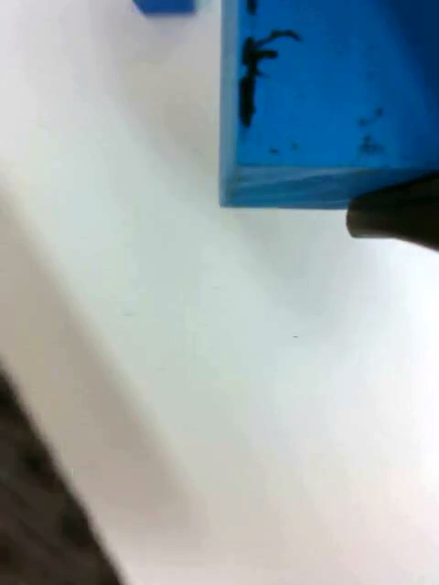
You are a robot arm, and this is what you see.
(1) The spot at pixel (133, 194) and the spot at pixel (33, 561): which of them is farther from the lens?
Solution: the spot at pixel (33, 561)
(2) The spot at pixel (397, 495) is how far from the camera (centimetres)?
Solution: 31.0 centimetres
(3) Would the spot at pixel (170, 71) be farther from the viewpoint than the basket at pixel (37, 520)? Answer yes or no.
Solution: no
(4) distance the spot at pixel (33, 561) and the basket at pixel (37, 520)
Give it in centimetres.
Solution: 8.1 centimetres
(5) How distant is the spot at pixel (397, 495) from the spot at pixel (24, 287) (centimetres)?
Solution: 24.6 centimetres
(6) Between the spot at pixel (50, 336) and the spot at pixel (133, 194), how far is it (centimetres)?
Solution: 9.8 centimetres
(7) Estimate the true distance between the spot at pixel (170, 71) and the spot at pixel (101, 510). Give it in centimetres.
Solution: 26.0 centimetres
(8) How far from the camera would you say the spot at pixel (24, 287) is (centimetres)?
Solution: 33.6 centimetres
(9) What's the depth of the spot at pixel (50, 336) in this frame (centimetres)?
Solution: 33.4 centimetres
